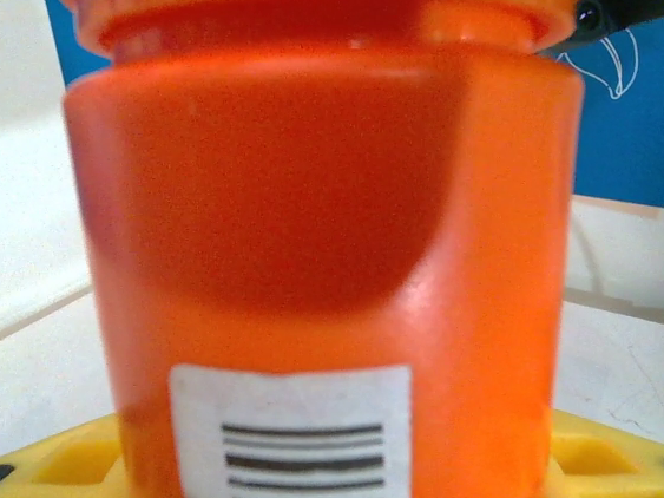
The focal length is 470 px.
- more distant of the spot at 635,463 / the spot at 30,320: the spot at 30,320
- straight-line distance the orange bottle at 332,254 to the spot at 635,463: 5cm
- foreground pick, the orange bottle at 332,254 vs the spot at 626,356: the orange bottle at 332,254
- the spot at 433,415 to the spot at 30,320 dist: 64cm
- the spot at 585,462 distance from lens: 7cm
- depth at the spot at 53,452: 7cm
